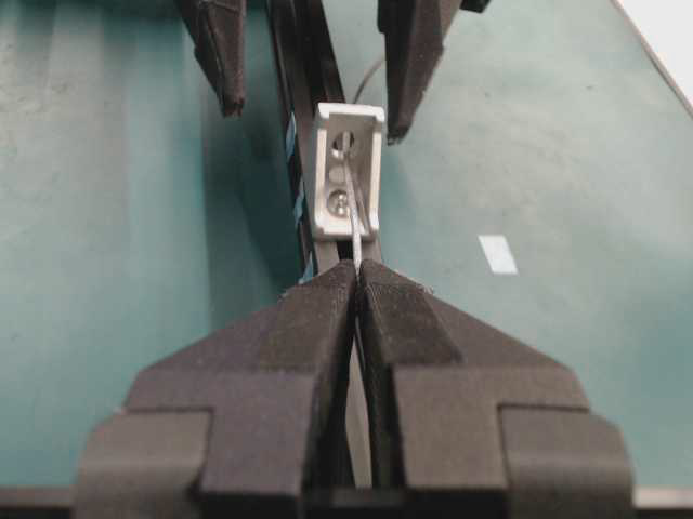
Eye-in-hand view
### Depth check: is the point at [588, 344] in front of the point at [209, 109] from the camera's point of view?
yep

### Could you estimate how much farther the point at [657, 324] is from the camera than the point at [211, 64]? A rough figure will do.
2 in

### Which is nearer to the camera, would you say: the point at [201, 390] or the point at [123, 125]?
the point at [201, 390]

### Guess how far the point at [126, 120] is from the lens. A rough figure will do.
10 in

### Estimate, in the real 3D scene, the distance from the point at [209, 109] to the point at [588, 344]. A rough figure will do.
7 in

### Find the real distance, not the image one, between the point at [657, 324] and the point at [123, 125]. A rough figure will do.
8 in

